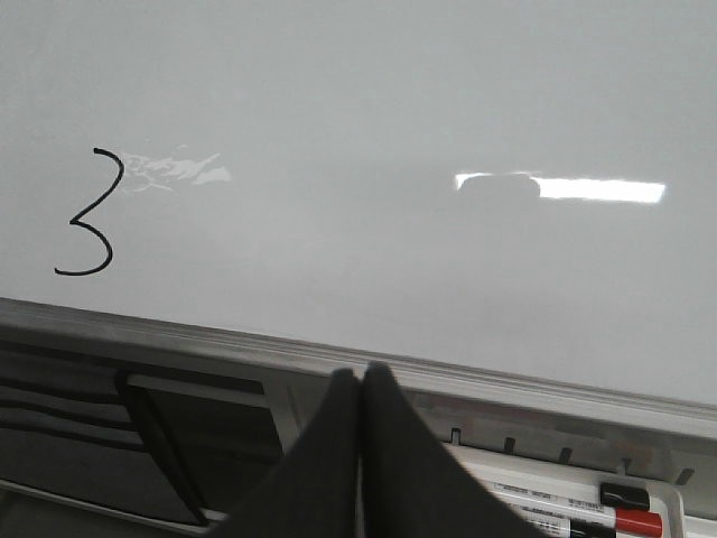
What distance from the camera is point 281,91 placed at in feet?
1.04

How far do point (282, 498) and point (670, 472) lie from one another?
408 mm

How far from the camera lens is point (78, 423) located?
535 mm

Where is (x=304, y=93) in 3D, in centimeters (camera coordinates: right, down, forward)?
(-3.3, -9.3, 31.2)

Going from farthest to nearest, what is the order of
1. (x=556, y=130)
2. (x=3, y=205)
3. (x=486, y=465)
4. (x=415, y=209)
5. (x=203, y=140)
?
(x=486, y=465), (x=3, y=205), (x=203, y=140), (x=415, y=209), (x=556, y=130)

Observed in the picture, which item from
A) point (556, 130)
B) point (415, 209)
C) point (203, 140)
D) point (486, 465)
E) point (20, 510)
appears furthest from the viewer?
point (20, 510)

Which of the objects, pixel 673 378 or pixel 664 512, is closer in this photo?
pixel 673 378

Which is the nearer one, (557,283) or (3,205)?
(557,283)

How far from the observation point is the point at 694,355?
286 mm

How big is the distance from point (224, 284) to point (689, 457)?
1.080 feet

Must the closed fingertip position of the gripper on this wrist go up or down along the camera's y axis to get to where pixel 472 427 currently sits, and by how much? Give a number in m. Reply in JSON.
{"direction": "down", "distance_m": 0.095}

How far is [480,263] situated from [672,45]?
13.8 cm

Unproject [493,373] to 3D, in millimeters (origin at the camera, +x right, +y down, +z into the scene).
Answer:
(74, 66, 310)

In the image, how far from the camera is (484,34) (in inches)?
11.10

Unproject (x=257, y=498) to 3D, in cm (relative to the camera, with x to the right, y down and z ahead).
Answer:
(-1.3, 3.0, 7.0)

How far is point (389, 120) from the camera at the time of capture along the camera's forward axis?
302 mm

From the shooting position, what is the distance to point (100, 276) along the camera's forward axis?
365mm

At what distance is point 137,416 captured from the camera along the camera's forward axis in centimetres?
50.5

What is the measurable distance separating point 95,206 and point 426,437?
1.101 feet

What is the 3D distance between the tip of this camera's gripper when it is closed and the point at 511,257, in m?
0.20

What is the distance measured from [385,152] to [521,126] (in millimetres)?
73

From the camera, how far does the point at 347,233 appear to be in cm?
31.9

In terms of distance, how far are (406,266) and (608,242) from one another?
0.11 m

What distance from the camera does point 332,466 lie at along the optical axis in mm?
77

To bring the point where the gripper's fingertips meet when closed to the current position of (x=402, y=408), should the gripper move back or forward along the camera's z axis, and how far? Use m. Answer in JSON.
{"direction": "back", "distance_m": 0.024}

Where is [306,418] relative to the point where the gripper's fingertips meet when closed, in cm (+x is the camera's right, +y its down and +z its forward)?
(-4.7, 9.9, 33.0)

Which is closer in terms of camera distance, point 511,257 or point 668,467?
point 511,257
